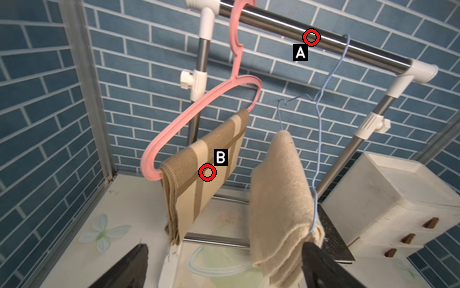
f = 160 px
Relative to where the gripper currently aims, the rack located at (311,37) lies 5.6 inches right and 5.1 inches up.
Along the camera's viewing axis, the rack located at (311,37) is 10.4 inches out.
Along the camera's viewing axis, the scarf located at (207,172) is 13.6 inches out.
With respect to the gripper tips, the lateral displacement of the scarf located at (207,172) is 1.5 inches left.
